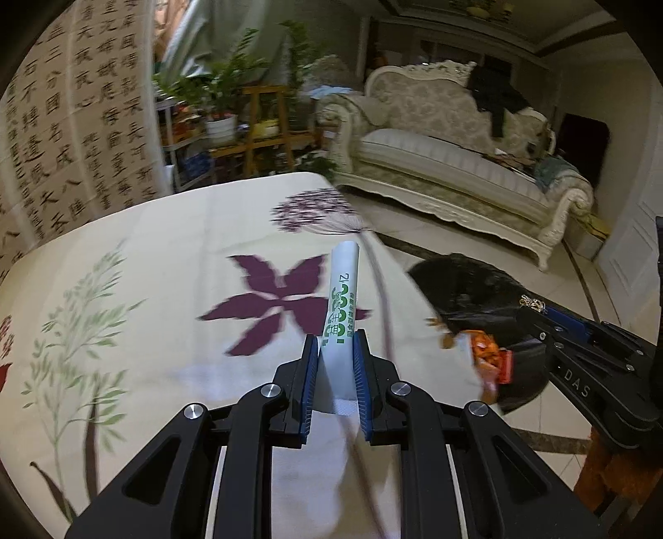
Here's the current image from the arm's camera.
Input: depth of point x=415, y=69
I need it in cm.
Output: 150.6
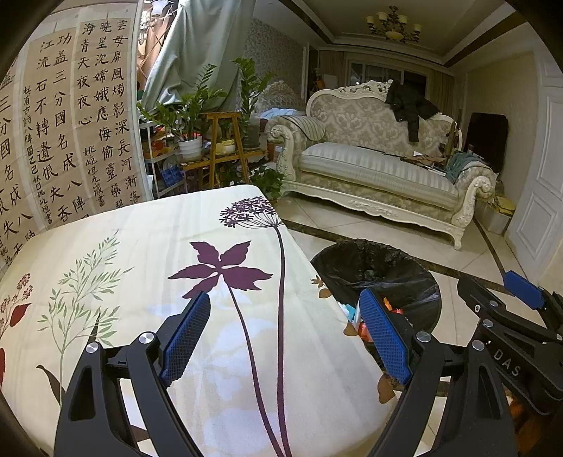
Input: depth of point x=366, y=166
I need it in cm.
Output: 137.8
